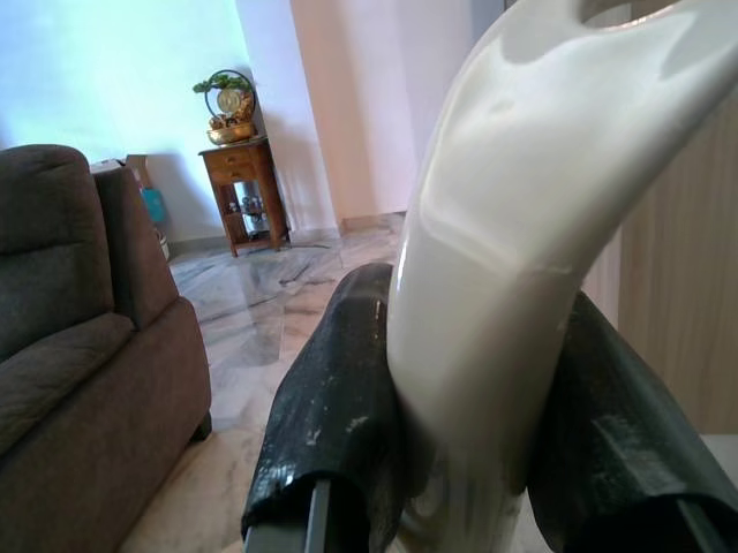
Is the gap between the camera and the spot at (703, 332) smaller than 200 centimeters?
yes

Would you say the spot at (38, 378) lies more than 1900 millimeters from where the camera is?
no

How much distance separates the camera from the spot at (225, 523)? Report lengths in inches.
about 44.1 inches

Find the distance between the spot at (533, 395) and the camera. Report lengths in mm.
about 60 millimeters

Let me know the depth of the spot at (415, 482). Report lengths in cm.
about 6.6 centimeters

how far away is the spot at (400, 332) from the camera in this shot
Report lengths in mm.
about 61 millimeters

